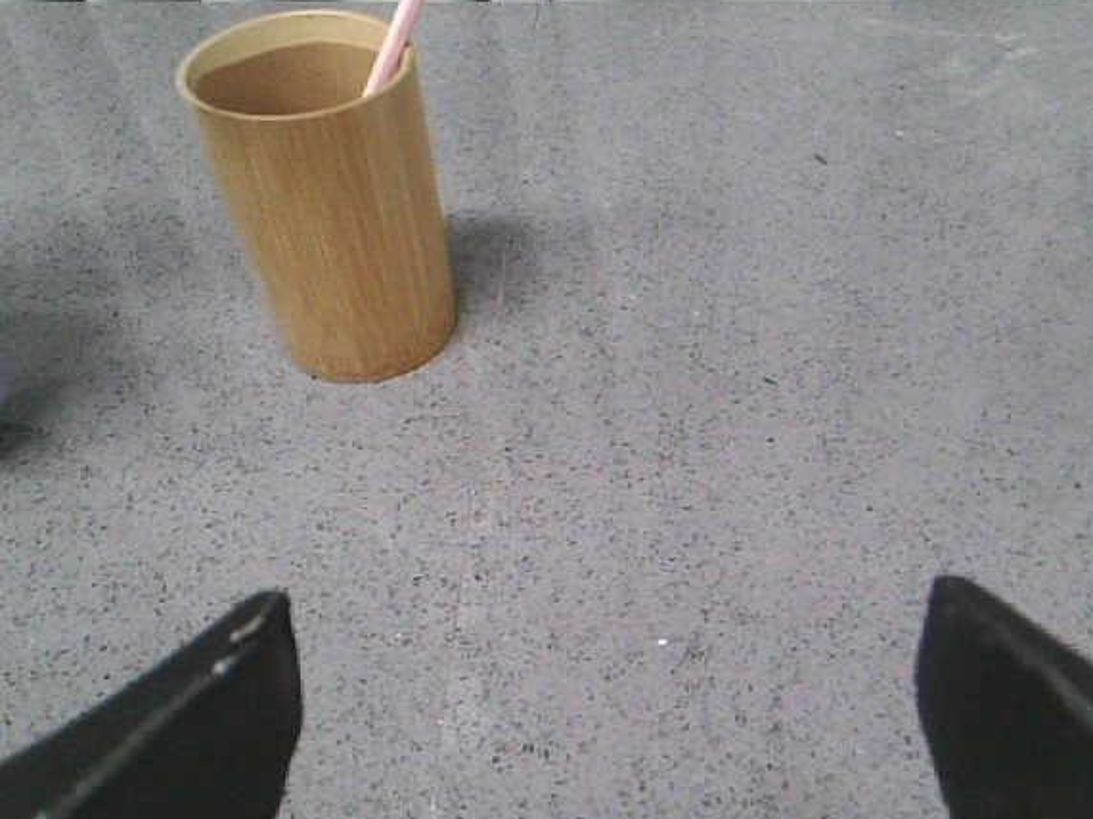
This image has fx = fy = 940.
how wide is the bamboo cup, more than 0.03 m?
yes
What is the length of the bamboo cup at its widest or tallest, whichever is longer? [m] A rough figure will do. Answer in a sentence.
Judging from the image, the bamboo cup is about 0.14 m long.
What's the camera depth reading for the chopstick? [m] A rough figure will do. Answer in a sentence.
Seen from the camera, the chopstick lies at a depth of 0.34 m.
